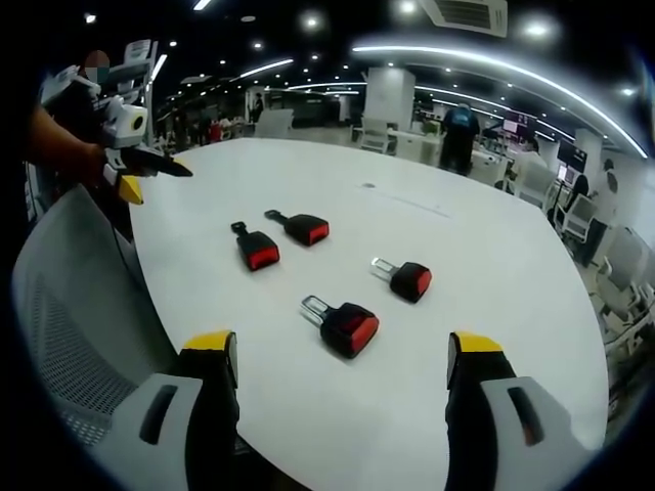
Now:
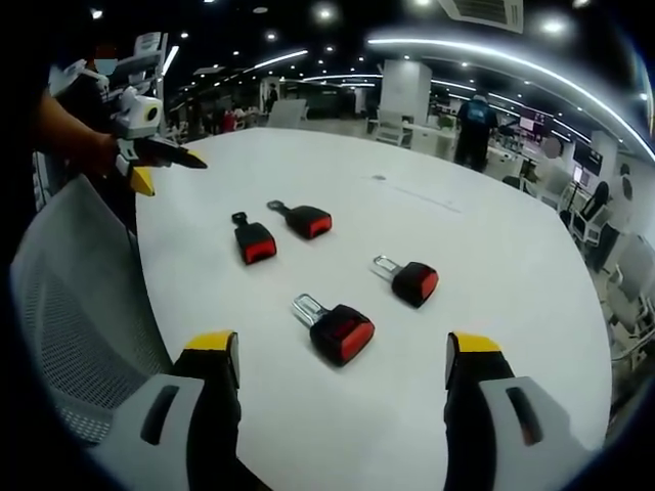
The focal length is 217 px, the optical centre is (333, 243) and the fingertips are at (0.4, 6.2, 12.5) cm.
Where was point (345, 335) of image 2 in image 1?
[354, 328]
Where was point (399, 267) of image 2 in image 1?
[395, 268]
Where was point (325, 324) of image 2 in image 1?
[334, 321]
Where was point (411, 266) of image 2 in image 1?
[407, 266]
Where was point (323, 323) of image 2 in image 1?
[332, 320]
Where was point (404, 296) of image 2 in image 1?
[402, 293]
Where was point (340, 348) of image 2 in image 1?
[350, 341]
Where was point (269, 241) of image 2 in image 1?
[272, 249]
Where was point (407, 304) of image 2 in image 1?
[405, 300]
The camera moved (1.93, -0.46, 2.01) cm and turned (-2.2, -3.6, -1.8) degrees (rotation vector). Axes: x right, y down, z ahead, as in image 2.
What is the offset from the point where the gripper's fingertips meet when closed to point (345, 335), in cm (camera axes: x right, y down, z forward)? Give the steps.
Match in image 1: (354, 328)
Lens distortion: small
Without the rotation = (354, 328) rotated by (2.2, 3.6, 1.8) degrees = (365, 320)
Parallax in x = 365 - 345 = 20 px
Pixels from centre = 365 - 333 = 32 px
Depth = (focal length * move right - pixels from centre * move ahead) / parallax = (217 * 1.93 - 32 * 2.01) / 20 = (418.81 - 64.32) / 20 = 354.49 / 20 = 17.7 cm
Right of the camera ≈ 1.0 cm
Down from the camera ≈ 8.0 cm
From the fingertips = (right, down, depth) - fingertips = (1.0, 8.0, 17.7) - (0.4, 6.2, 12.5) = (0.6, 1.8, 5.2) cm
Between the fingers? no
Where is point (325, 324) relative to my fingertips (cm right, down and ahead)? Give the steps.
Match in image 1: (334, 321)
Lens distortion: small
Without the rotation = (334, 321) rotated by (2.2, 3.6, 1.8) degrees = (345, 312)
Parallax in x = 345 - 325 = 20 px
Pixels from centre = 345 - 333 = 12 px
Depth = (focal length * move right - pixels from centre * move ahead) / parallax = (217 * 1.93 - 12 * 2.01) / 20 = (418.81 - 24.12) / 20 = 394.69 / 20 = 19.7 cm
Right of the camera ≈ -0.8 cm
Down from the camera ≈ 7.8 cm
From the fingertips = (right, down, depth) - fingertips = (-0.8, 7.8, 19.7) - (0.4, 6.2, 12.5) = (-1.2, 1.6, 7.2) cm
Between the fingers? no
